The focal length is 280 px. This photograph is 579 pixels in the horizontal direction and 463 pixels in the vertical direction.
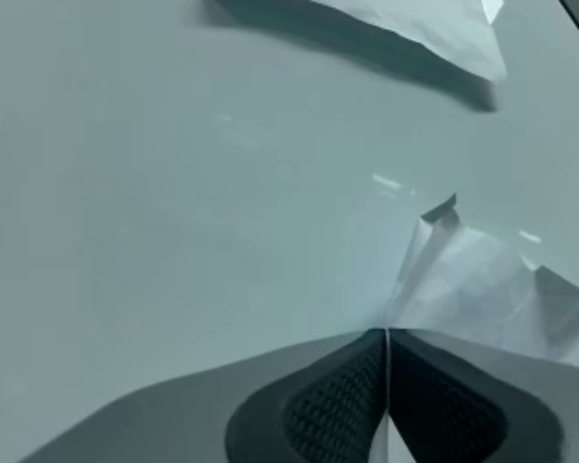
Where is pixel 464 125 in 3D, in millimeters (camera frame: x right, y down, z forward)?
(107, -66, 141)

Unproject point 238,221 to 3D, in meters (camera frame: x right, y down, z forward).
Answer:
(-0.020, -0.004, 0.112)

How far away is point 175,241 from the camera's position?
10.7 cm

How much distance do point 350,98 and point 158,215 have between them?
98mm

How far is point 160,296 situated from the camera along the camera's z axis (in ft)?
0.35

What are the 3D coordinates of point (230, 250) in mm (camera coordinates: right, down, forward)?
(-23, 7, 112)

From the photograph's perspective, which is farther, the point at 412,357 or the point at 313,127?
the point at 313,127

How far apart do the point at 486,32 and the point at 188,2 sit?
0.677ft

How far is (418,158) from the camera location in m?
0.13

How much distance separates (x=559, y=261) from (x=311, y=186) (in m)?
0.23

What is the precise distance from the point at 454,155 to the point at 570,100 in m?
0.25

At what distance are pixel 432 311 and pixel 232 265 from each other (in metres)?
0.10

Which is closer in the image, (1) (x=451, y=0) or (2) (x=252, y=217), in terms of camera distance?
(2) (x=252, y=217)

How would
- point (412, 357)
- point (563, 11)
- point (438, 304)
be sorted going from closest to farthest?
point (412, 357) < point (438, 304) < point (563, 11)

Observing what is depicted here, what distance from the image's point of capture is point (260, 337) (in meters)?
0.11

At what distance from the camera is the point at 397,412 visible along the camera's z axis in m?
0.10

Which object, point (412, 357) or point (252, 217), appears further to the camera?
point (252, 217)

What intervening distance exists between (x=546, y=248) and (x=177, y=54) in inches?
10.86

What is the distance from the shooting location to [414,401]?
86 mm

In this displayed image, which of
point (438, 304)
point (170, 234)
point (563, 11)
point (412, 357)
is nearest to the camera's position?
point (412, 357)

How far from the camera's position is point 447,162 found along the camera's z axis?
0.449 feet

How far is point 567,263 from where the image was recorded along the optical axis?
6.72 inches

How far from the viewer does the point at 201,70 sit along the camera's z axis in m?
0.11
